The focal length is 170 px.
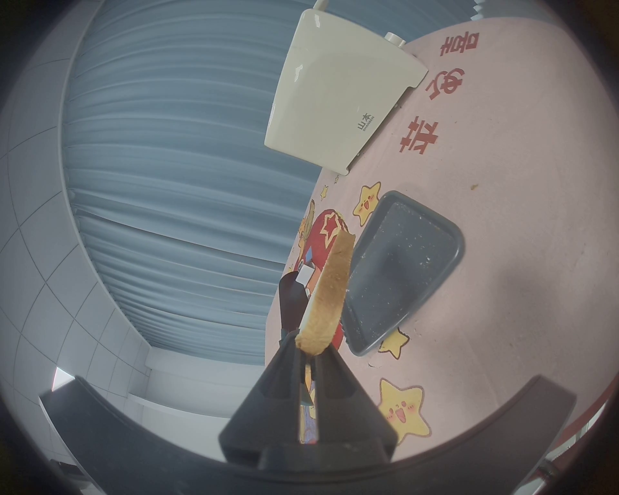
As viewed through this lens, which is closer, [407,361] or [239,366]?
[407,361]

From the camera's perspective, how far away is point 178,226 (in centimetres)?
96.7

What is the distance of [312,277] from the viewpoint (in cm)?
35.0

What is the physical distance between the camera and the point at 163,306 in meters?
1.485

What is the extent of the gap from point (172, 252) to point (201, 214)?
0.463 meters

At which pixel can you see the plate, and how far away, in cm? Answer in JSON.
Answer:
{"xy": [400, 271], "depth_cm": 13.7}

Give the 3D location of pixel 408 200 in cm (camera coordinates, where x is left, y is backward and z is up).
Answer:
(-8.8, -13.3, 4.1)

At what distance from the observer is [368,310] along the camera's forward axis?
0.164m

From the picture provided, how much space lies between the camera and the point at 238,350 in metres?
2.340

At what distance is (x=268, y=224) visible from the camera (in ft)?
3.508

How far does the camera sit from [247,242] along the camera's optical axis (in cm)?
112.6

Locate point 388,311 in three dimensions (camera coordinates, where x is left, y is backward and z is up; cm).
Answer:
(-7.2, -13.8, -5.9)

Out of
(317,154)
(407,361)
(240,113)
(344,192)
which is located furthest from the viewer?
(240,113)

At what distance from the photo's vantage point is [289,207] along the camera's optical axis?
1007 millimetres

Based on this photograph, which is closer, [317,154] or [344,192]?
[317,154]

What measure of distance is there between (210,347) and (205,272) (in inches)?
74.39

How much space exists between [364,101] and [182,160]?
98.9 cm

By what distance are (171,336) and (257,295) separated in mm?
1978

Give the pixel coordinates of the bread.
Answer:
(329, 297)
